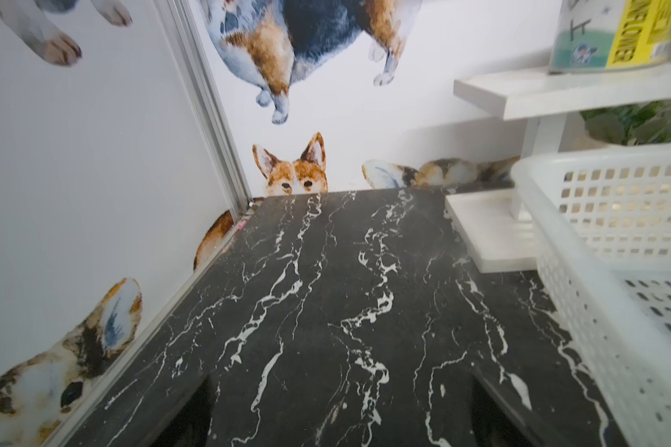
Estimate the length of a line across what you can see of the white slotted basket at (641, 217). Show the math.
Real size ≈ 20.1 cm
Opposite edges: (624, 147), (624, 438)
Apparent size = 438 − 147 = 291 px
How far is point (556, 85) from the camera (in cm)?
21.5
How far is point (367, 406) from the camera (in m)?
0.199
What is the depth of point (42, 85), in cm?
25.8
